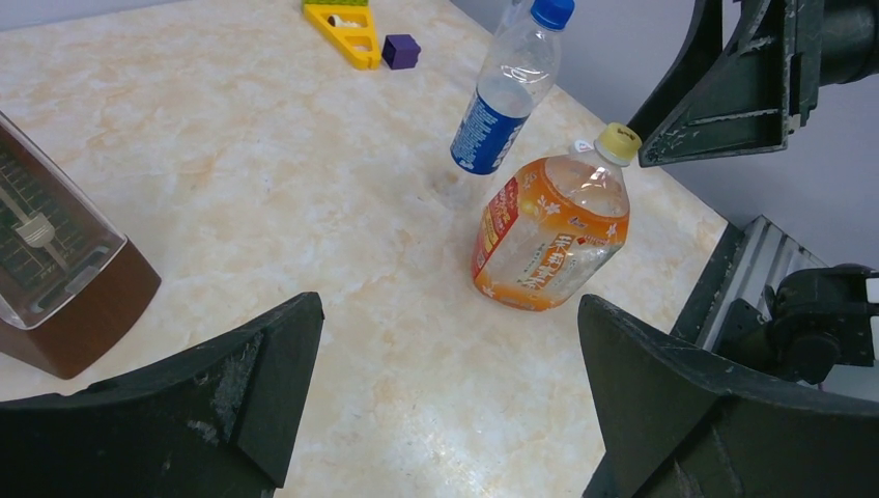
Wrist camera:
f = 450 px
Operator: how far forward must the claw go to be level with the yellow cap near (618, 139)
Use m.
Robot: 0.193 m from the fingertips.
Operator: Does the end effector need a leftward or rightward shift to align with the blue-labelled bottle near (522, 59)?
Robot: I'd say right.
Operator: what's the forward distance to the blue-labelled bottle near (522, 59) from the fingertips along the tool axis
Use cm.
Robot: 27.0 cm from the fingertips.
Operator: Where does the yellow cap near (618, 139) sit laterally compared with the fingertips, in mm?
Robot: For the yellow cap near (618, 139): 126 mm right.
